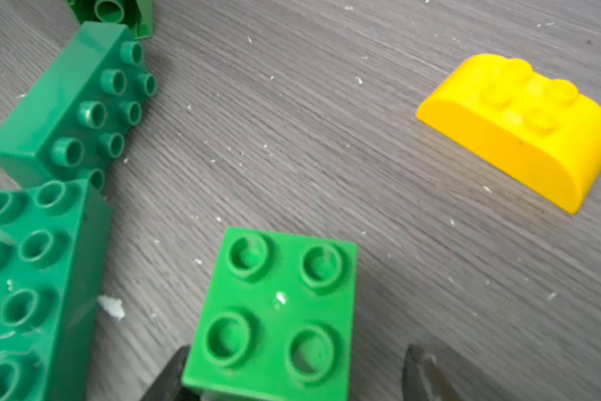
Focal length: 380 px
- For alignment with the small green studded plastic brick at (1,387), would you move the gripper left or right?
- Left.
